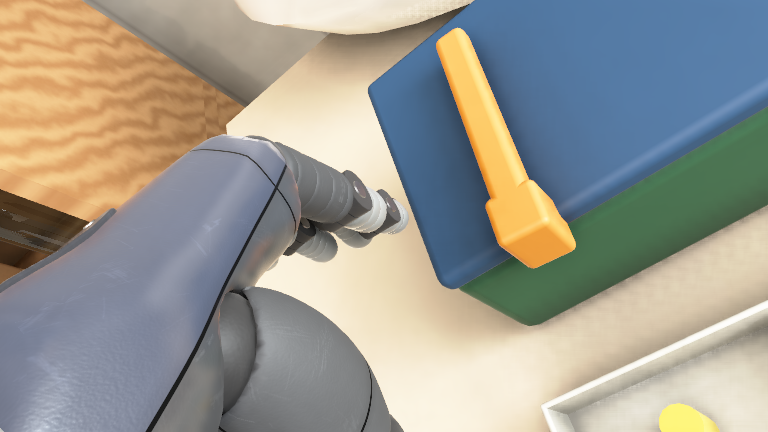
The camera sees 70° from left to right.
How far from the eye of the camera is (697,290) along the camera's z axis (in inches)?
10.76

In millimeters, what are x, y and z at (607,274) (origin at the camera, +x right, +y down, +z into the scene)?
(113, 30, 277)

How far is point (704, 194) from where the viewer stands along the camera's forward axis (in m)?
0.24

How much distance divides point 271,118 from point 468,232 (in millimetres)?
374

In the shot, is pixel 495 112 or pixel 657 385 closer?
pixel 495 112

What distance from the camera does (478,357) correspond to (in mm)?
330

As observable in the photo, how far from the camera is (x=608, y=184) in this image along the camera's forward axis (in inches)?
8.46

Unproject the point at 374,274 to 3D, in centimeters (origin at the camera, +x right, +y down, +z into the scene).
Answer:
(-0.7, 4.3, 40.4)

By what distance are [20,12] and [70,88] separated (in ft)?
0.41

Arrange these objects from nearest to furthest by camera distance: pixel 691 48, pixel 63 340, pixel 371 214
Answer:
pixel 63 340, pixel 371 214, pixel 691 48

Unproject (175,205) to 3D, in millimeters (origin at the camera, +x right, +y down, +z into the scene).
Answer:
(-40, -2, 104)

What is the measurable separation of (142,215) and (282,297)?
3.0 centimetres

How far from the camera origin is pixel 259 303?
100 mm

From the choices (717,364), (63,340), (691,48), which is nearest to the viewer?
(63,340)

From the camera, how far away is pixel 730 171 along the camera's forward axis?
228 mm

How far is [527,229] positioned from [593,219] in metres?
0.04

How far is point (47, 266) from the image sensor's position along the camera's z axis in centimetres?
8.7

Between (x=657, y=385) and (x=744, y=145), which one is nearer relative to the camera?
(x=744, y=145)

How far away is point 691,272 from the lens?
0.912 feet

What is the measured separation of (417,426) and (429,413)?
11mm

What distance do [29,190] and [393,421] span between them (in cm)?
63.7

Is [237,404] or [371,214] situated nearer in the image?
[237,404]

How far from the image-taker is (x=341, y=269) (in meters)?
0.43
